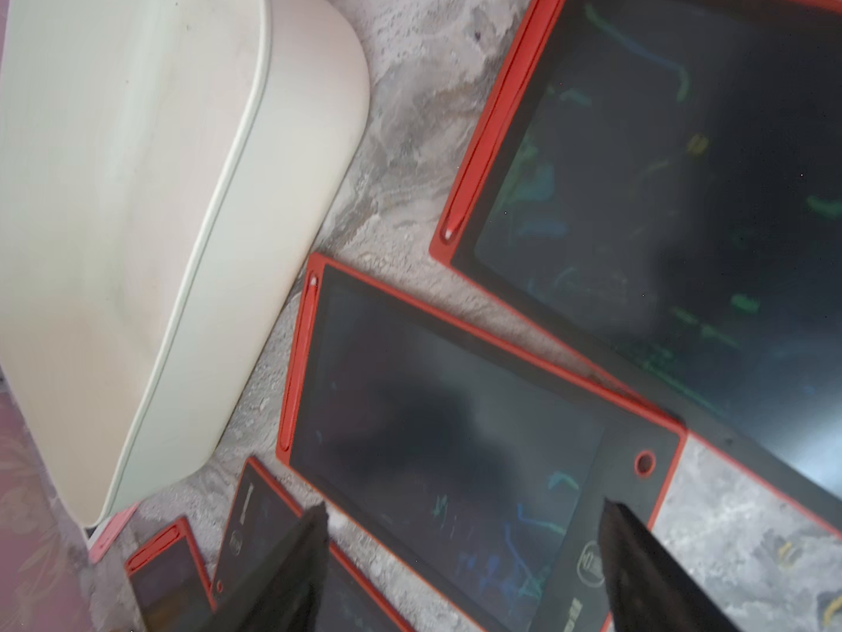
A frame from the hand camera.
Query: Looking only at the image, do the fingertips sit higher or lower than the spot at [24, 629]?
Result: higher
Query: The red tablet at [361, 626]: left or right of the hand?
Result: left
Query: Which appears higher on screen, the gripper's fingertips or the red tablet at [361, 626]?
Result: the gripper's fingertips
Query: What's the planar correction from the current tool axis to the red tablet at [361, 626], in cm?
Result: left: 6.6 cm, then down: 20.1 cm
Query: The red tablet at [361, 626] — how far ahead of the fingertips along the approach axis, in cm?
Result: 7.9 cm
